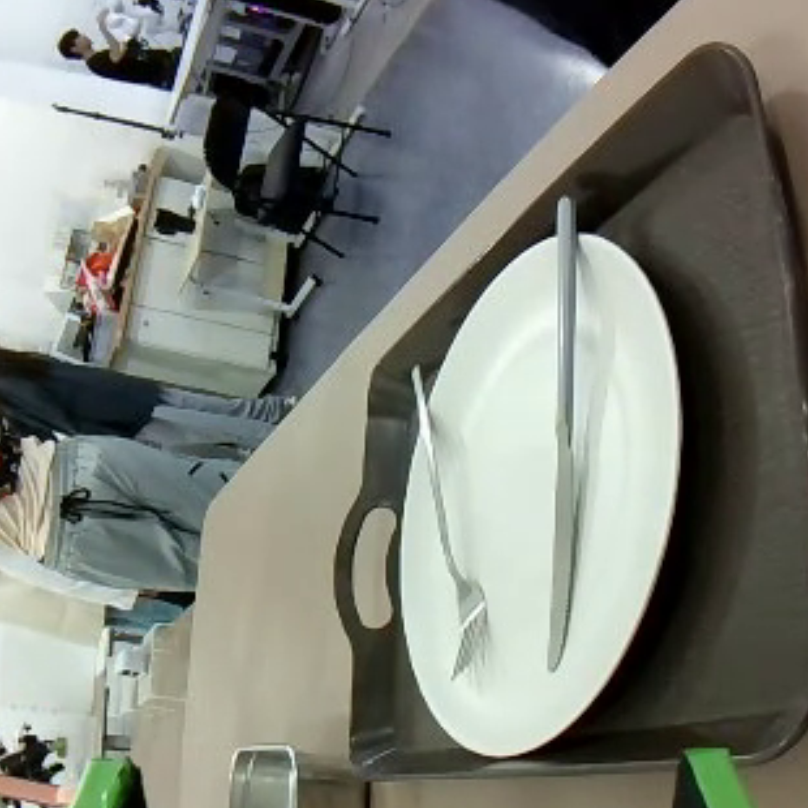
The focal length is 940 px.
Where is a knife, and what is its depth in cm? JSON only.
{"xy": [564, 439], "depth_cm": 42.5}
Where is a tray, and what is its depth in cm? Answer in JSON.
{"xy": [751, 413], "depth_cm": 34.3}
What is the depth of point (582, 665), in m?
0.396
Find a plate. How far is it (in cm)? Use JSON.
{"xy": [619, 358], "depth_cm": 40.3}
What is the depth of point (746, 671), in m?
0.327
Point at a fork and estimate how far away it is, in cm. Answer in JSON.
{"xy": [447, 540], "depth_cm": 52.3}
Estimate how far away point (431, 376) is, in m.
0.603
